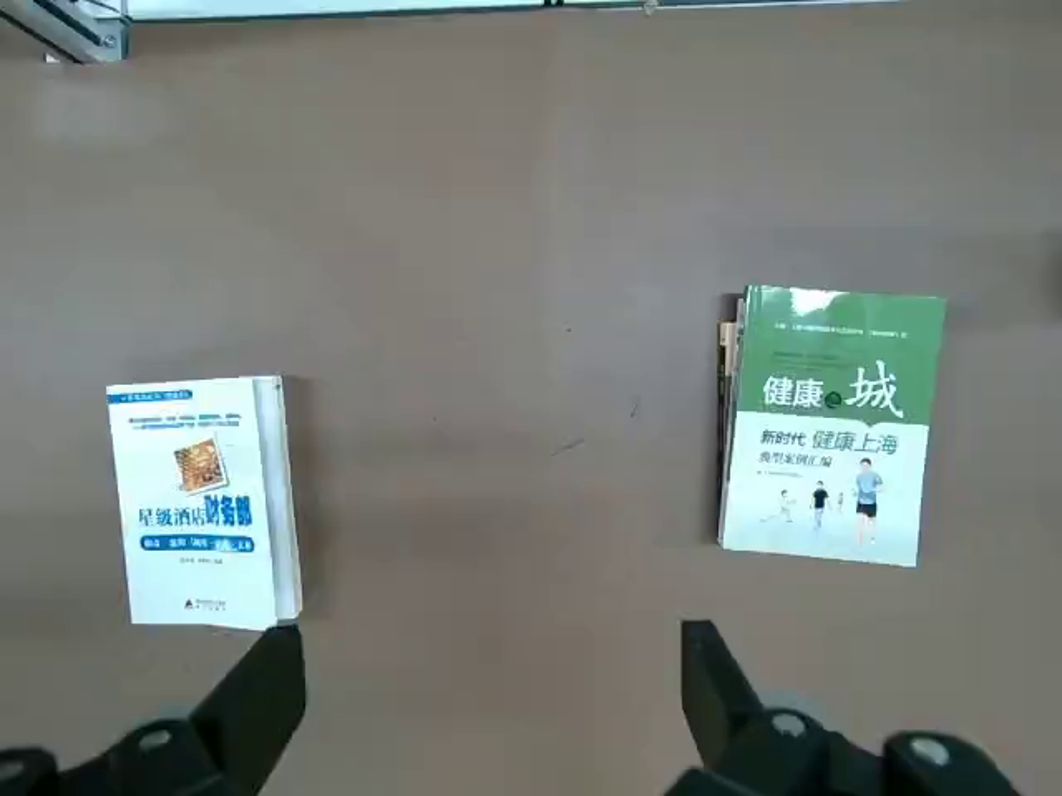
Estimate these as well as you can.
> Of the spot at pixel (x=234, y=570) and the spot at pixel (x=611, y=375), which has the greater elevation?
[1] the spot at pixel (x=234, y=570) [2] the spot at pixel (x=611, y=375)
1
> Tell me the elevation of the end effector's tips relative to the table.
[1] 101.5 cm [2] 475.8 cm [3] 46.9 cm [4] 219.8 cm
3
